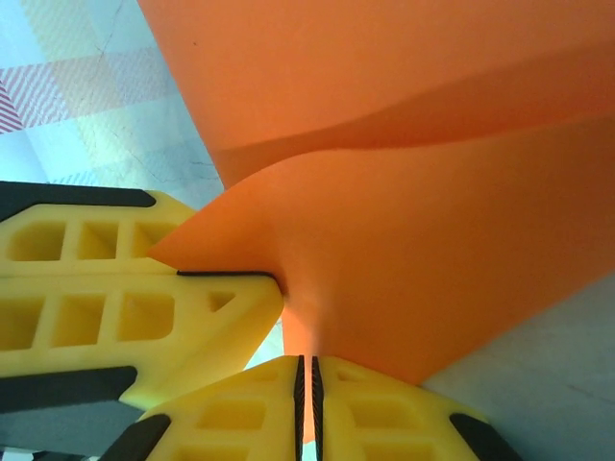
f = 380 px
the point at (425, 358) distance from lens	0.066 meters.
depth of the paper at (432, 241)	0.052 meters.
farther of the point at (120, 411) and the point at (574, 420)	The point at (120, 411).
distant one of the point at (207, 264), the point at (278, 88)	The point at (207, 264).
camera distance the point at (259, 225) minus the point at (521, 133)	0.034 meters.
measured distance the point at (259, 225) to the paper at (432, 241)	0.033 meters.
